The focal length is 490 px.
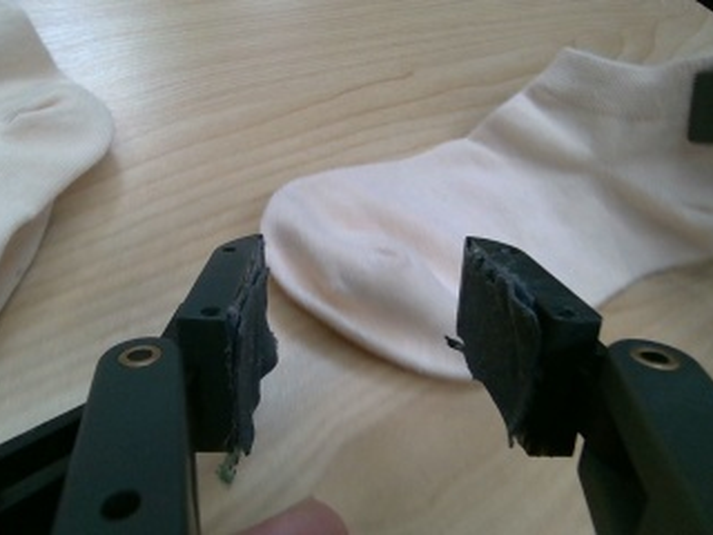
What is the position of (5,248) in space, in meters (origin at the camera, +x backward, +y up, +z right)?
(-0.103, 0.004, -0.080)

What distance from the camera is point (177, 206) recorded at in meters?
0.143

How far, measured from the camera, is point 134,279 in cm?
12.5

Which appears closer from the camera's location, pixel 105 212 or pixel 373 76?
pixel 105 212

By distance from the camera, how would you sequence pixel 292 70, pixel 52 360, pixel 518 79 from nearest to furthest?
pixel 52 360
pixel 292 70
pixel 518 79

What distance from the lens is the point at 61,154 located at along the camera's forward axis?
124mm

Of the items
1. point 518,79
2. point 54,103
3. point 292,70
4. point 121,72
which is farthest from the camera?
point 518,79

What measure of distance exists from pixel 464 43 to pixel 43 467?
0.261 m

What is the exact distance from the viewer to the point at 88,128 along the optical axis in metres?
0.133

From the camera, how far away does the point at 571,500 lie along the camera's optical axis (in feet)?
0.424

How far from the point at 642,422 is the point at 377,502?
7.1 centimetres

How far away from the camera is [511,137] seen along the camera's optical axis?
0.197 metres

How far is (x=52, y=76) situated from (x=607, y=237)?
0.651ft

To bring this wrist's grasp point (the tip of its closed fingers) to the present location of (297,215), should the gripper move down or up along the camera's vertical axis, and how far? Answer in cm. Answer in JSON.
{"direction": "up", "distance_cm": 2.3}

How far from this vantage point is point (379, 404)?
128mm

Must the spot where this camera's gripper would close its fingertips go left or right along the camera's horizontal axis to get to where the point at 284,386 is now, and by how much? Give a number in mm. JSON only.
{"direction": "left", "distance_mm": 19}

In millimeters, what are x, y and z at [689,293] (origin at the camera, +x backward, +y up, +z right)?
(-192, -10, 125)

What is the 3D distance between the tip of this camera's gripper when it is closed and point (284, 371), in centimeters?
2.9

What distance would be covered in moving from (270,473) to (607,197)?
158 mm

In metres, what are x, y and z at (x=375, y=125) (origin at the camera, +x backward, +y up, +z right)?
(-0.194, 0.056, 0.007)

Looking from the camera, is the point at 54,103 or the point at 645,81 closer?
the point at 54,103

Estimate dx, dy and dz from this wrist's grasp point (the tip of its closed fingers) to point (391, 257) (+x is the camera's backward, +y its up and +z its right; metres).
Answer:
(-0.017, 0.010, 0.009)

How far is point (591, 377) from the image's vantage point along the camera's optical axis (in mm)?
75

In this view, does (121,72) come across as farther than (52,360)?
Yes

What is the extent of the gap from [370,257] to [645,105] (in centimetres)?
12.2

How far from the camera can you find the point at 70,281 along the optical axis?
0.120m

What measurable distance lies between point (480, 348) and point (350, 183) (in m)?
0.084
